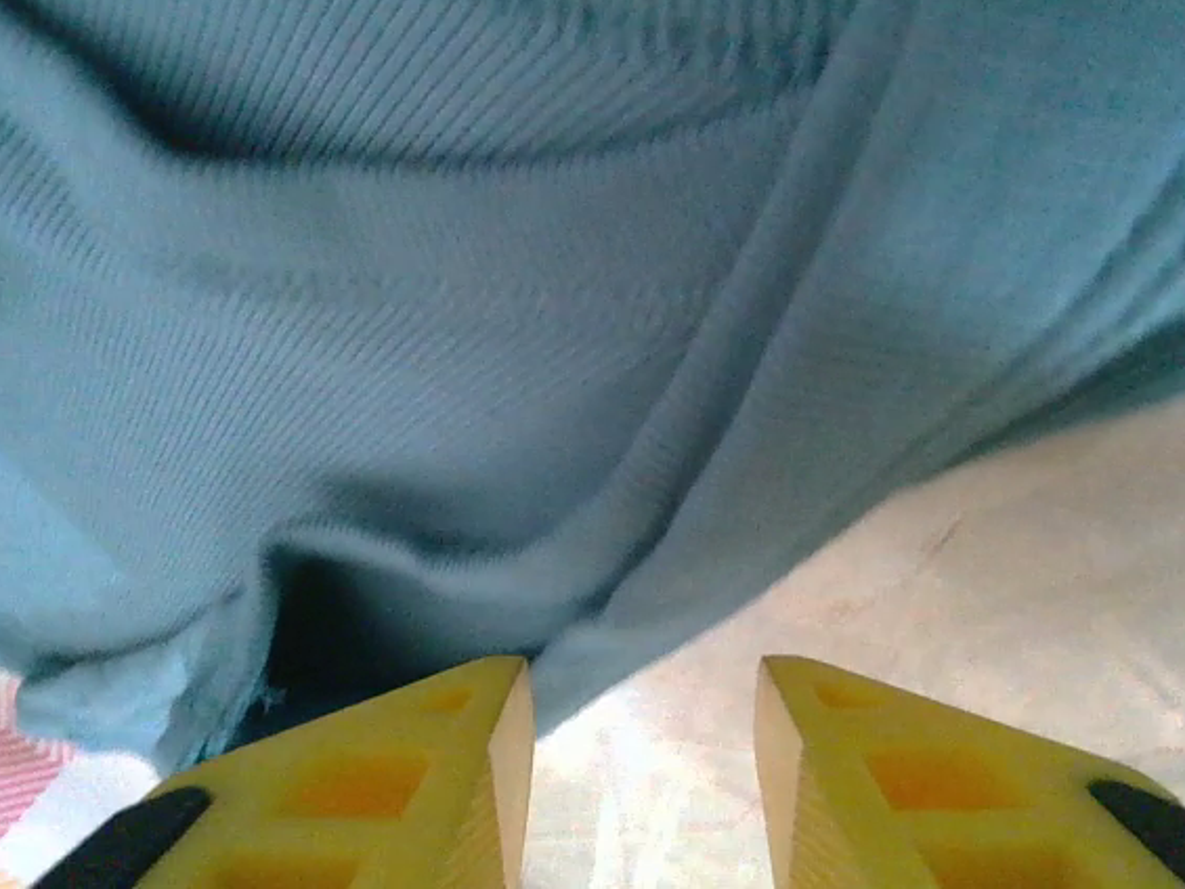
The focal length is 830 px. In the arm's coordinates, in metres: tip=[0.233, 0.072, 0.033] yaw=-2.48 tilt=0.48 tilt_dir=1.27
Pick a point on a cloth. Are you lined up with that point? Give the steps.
Cloth: pixel (533, 395)
Where the gripper would land: (703, 560)
Error right in the picture ≈ -0.025 m
Error up in the picture ≈ 0.018 m
Picture right, in the arm's axes = (cos(yaw), sin(yaw)) = (cos(-2.48), sin(-2.48)) = (-0.789, -0.614)
Picture up, in the arm's axes = (-sin(yaw), cos(yaw)) = (0.614, -0.789)
Move = error right · picture right + error up · picture up = -0.025 · (-0.789, -0.614) + 0.018 · (0.614, -0.789) = (0.031, 0.001) m
Target = tip + move = (0.233, 0.072) + (0.031, 0.001) = (0.264, 0.073) m
Length of the move = √(0.031² + 0.001²) = 0.031 m
Lined up (within 0.02 m)? 0.031 ≥ 0.02, so no
